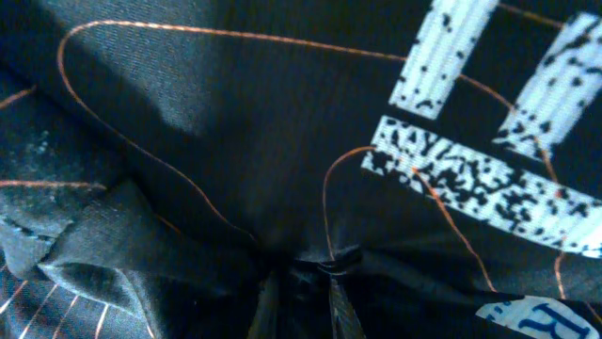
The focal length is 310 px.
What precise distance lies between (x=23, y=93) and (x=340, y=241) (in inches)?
3.41

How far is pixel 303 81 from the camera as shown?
0.06 meters

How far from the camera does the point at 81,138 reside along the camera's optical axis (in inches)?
3.01

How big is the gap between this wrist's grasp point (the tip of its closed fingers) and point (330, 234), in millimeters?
22

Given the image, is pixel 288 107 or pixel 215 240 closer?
pixel 288 107

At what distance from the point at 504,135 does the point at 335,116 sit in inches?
1.35

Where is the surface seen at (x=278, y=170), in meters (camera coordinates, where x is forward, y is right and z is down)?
(0.074, -0.006, 0.000)

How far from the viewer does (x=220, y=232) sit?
0.09m

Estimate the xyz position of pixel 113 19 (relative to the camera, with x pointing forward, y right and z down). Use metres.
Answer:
(0.062, -0.039, -0.031)

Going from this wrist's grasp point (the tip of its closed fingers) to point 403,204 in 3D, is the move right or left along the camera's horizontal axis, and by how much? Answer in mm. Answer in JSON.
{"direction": "right", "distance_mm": 25}

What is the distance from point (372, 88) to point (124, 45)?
5.3cm

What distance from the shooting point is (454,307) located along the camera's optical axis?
8.8 centimetres

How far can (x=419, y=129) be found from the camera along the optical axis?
0.209 feet

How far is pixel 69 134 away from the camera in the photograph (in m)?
0.07

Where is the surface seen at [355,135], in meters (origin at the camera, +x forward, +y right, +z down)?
(0.067, 0.011, -0.008)

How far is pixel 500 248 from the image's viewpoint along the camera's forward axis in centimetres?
7.5

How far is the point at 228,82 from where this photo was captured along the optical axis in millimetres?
65

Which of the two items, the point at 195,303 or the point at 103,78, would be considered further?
the point at 195,303

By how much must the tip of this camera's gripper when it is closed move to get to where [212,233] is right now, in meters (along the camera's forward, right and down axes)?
(-0.004, -0.026, -0.015)

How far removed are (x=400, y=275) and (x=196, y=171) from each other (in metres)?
0.06

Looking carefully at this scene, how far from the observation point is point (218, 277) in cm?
8.9

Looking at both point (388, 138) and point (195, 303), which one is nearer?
point (388, 138)

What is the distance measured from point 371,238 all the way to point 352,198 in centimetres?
1.4

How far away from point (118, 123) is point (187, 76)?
0.081ft
